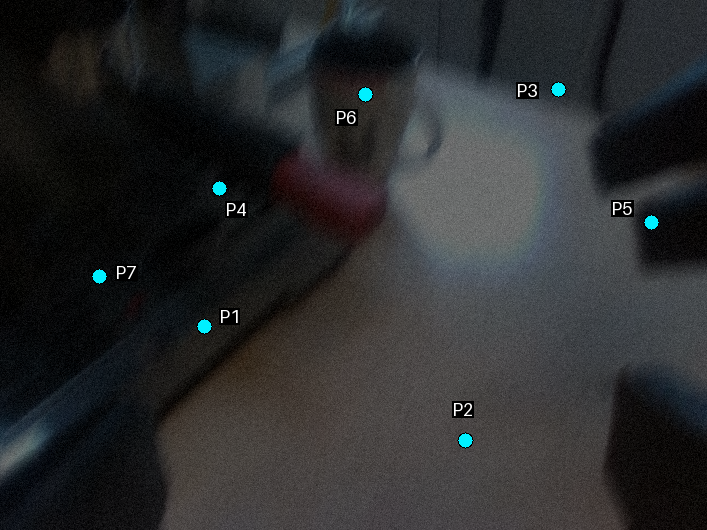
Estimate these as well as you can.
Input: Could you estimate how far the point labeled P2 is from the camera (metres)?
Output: 0.359
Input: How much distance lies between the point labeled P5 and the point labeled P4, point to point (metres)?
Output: 0.294
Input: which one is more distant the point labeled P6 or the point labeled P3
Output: point labeled P3
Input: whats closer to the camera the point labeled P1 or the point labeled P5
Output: point labeled P5
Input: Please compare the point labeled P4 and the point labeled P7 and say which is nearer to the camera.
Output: point labeled P7
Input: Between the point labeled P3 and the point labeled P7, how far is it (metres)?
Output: 1.062
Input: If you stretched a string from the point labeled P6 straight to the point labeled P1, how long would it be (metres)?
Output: 0.210
